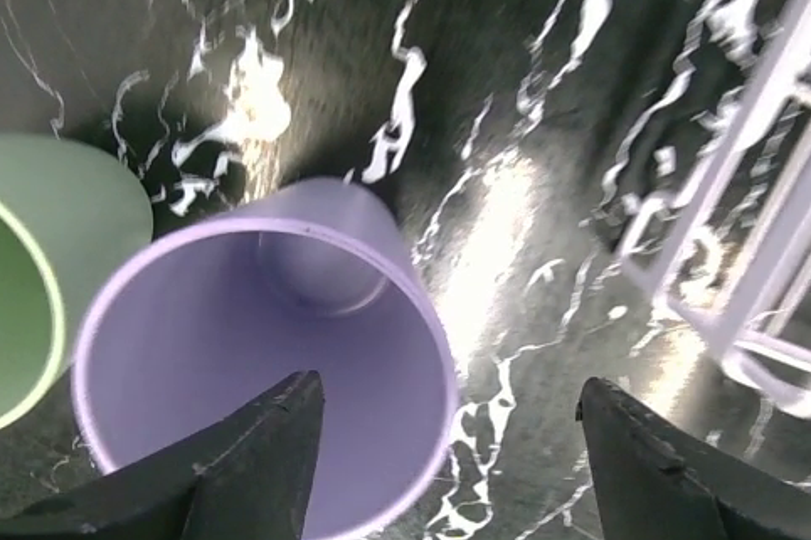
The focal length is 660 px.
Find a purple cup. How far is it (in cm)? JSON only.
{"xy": [298, 280], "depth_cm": 27.3}
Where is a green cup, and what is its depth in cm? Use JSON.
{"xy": [32, 217], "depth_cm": 16.1}
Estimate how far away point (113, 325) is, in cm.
14.8
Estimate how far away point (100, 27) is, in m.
0.235
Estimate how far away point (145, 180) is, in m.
0.255
